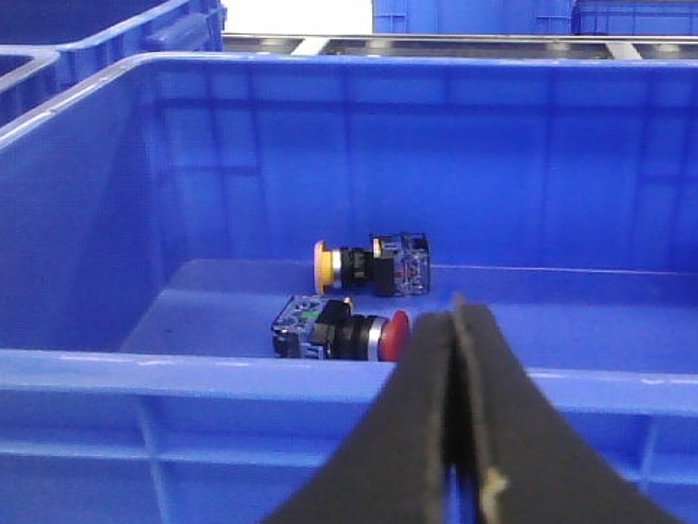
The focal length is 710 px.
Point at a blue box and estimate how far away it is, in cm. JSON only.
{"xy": [410, 3], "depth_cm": 152.9}
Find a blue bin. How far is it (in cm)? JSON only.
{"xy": [674, 233], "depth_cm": 51.4}
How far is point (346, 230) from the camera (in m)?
0.526
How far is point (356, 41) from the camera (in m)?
1.158
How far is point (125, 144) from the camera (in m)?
0.454
